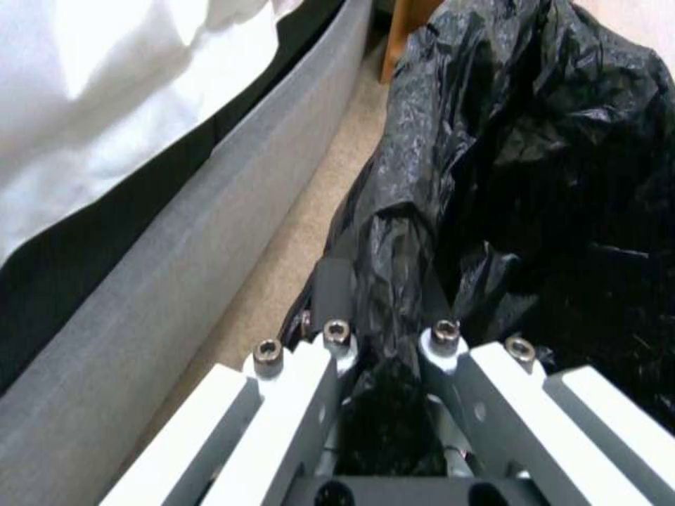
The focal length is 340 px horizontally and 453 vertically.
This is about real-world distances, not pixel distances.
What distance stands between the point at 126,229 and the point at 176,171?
0.230 feet

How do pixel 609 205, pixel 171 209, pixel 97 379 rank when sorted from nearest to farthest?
pixel 609 205, pixel 97 379, pixel 171 209

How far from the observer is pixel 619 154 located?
16.4 cm

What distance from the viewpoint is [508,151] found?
0.176 m

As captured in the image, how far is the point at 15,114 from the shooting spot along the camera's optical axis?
0.149 meters

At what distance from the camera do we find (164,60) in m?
0.207

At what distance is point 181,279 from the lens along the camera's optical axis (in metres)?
0.374

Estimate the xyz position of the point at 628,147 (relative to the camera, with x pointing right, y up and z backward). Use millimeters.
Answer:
(138, 37, -162)

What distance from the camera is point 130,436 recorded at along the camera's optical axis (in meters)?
0.377

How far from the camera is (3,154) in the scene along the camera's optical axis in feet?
0.519

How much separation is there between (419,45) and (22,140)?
0.612 feet

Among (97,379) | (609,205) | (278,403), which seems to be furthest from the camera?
(97,379)

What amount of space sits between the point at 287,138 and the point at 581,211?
0.411m

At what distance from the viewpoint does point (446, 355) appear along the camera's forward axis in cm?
9.4

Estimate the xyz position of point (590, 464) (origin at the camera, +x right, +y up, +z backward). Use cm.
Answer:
(4.4, -2.8, -5.9)

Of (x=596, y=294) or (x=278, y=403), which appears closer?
(x=278, y=403)

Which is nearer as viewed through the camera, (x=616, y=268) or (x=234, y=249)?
(x=616, y=268)

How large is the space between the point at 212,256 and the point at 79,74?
10.49 inches

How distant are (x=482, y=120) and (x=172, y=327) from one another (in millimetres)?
359

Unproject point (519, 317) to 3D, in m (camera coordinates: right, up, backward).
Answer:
(0.111, -0.030, -0.208)

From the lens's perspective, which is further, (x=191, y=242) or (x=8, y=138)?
(x=191, y=242)

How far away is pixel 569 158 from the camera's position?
17.1 centimetres

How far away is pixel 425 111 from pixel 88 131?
18.6 cm
